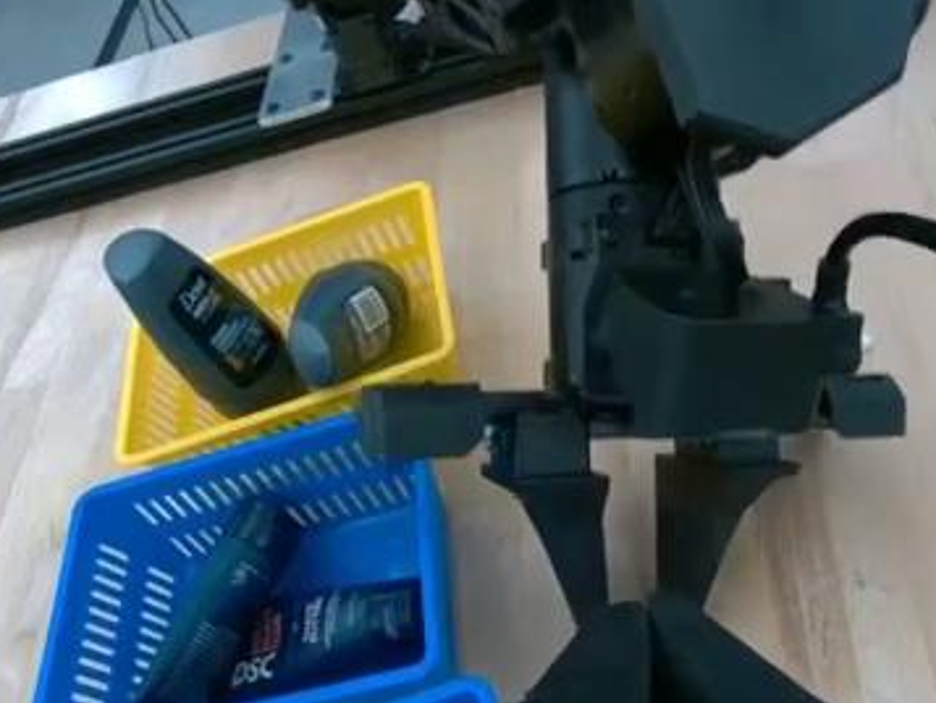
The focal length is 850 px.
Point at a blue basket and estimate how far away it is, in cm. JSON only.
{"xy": [360, 499], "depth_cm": 35.9}
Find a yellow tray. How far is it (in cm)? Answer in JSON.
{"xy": [373, 240], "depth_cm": 40.0}
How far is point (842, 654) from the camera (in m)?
0.288
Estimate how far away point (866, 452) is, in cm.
32.4
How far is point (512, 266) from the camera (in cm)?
43.0
